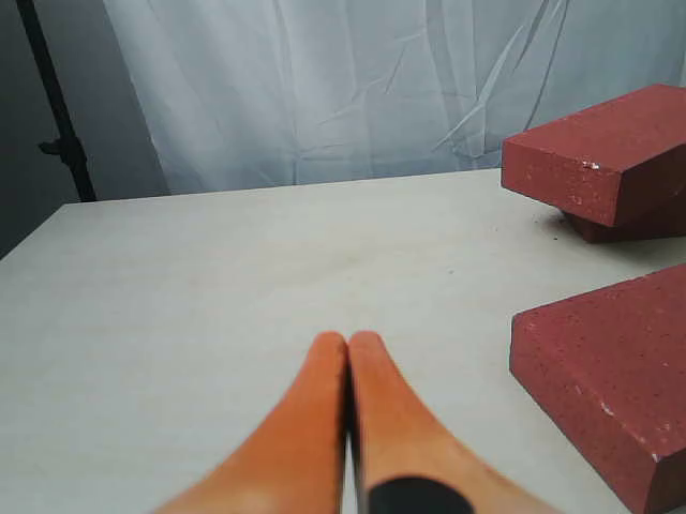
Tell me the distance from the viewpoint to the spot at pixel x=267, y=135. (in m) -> 0.708m
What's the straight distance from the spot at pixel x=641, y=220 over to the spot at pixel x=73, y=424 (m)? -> 0.495m
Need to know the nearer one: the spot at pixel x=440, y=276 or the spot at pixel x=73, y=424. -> The spot at pixel x=73, y=424
